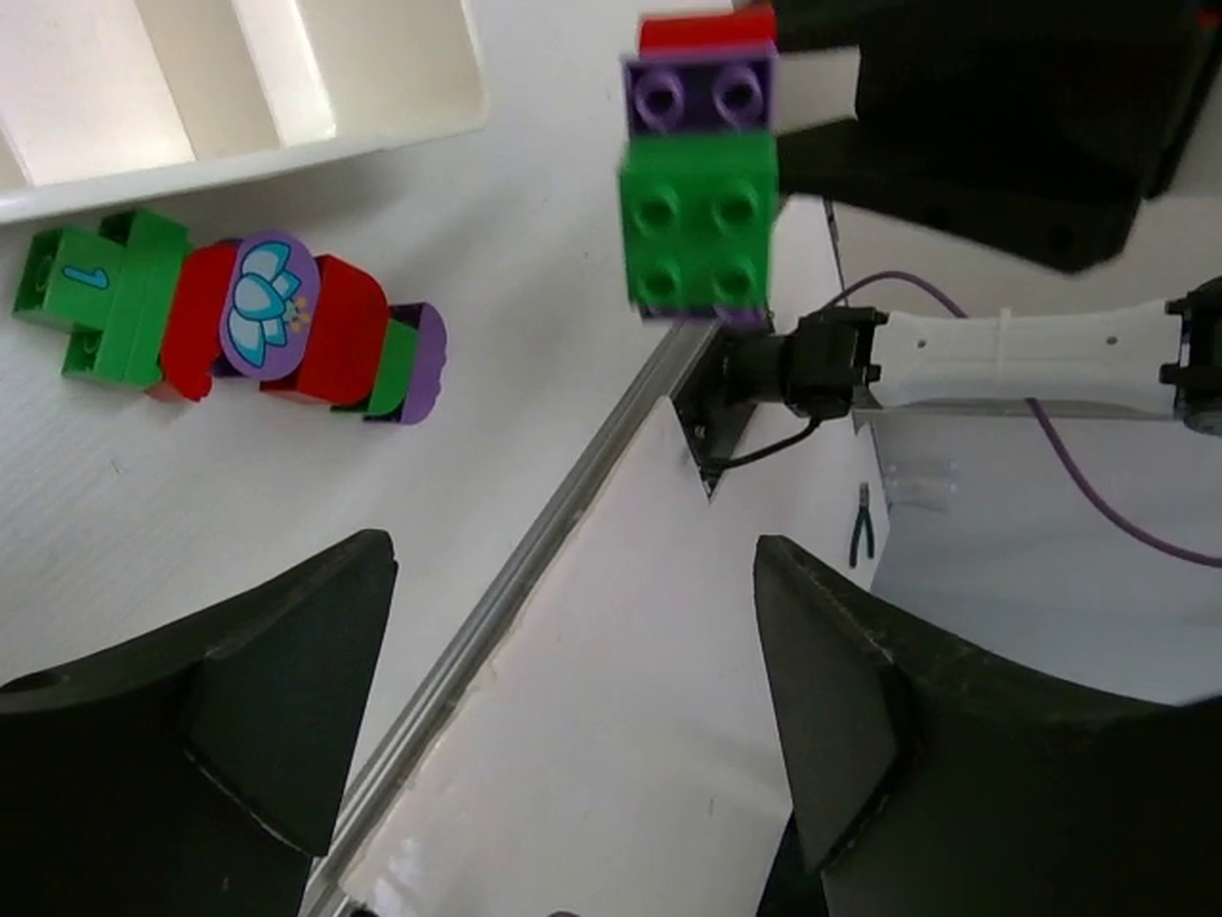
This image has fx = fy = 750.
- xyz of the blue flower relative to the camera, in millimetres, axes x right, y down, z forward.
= (-138, -61, 307)
